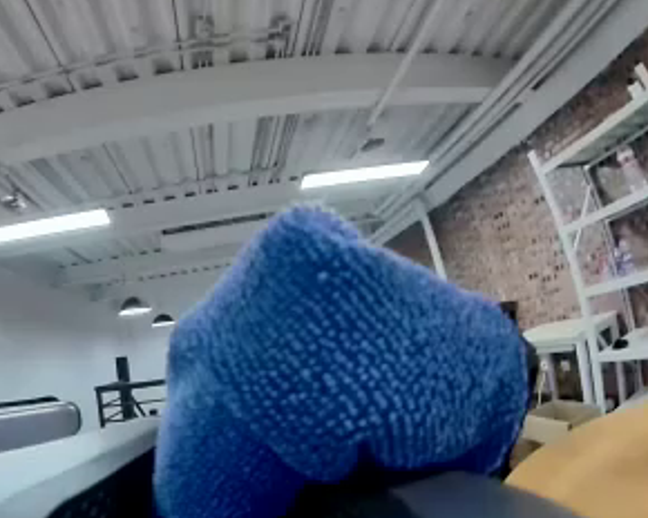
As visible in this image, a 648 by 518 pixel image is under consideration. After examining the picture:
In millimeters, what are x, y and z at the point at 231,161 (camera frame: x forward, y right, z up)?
(3023, -842, 928)

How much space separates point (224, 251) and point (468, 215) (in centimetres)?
300.3

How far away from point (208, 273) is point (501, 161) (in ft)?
11.954

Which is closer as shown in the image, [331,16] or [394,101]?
[331,16]

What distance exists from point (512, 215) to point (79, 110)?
3.639 m

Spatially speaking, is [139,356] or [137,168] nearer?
[137,168]

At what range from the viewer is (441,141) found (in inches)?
142.75

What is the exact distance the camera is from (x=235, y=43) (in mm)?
1776

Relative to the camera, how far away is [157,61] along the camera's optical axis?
65.22 inches

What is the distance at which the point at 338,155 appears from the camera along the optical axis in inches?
137.99

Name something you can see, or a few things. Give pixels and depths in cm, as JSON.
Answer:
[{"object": "cloth", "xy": [340, 344], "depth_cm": 6.4}]

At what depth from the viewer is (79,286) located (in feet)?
12.347

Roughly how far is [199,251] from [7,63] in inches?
131.15

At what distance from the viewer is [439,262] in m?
4.196

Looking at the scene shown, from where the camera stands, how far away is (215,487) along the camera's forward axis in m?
0.060

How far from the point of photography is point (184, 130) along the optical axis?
2.342 m

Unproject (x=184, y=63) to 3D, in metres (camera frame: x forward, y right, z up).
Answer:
(1.762, -0.791, 1.219)

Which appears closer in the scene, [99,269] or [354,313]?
[354,313]
